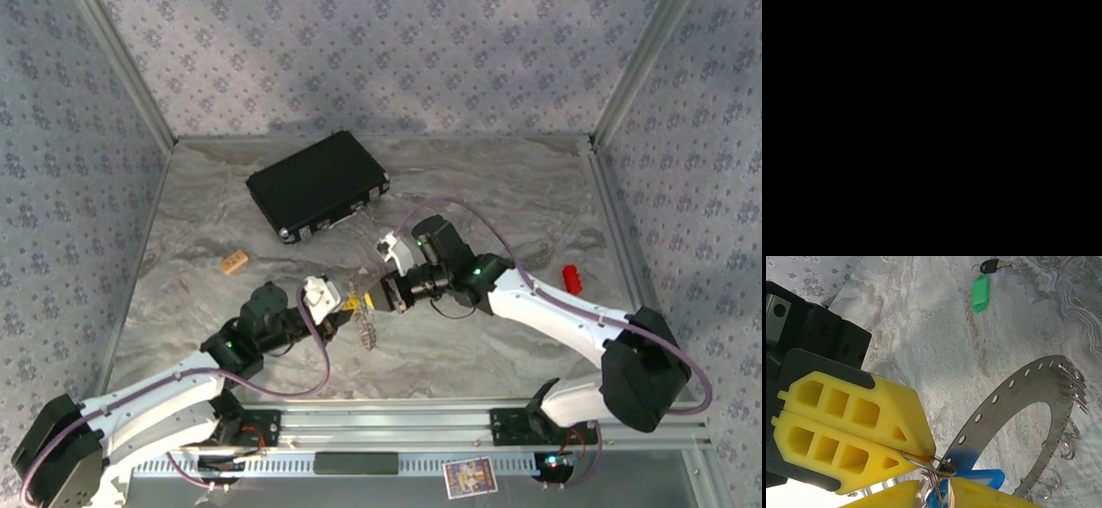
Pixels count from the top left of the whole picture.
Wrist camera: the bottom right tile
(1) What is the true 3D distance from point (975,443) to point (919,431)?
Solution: The distance is about 0.032m.
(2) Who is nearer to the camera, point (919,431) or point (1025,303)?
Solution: Point (919,431) is in front.
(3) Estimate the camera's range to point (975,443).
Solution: That's 0.125m.
